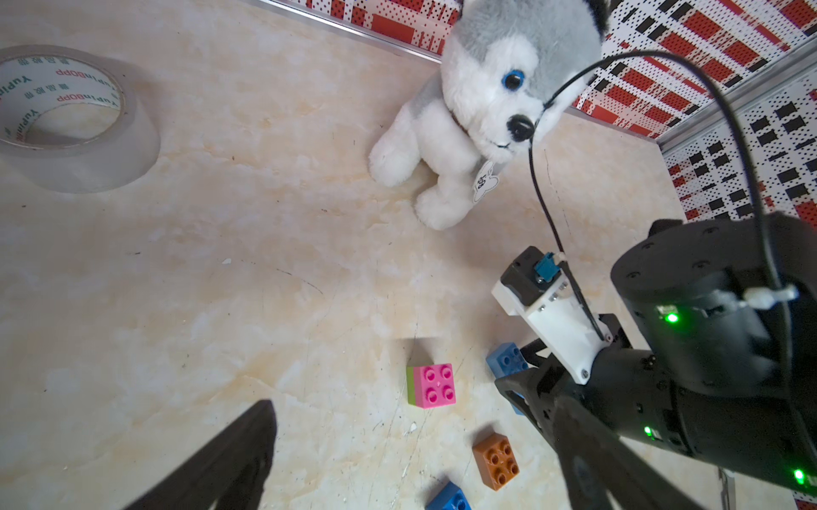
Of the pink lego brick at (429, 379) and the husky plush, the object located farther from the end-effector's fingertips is the husky plush.
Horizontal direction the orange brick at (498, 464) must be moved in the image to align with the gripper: left.
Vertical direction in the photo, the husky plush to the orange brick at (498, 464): down.
